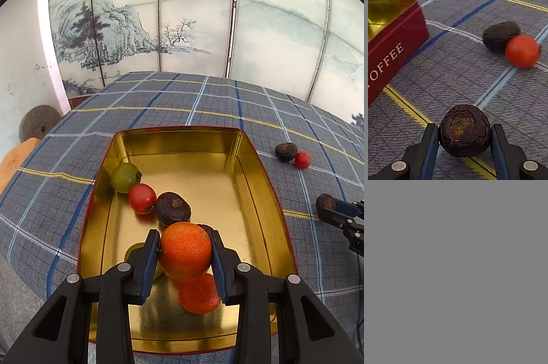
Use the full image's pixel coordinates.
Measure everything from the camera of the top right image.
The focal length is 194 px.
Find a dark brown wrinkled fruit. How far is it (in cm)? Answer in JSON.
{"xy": [465, 131], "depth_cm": 10.8}
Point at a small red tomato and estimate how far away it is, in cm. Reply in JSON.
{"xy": [522, 50], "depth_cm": 16.1}
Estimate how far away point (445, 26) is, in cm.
24.8
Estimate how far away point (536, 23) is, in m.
0.23
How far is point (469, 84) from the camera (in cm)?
17.3
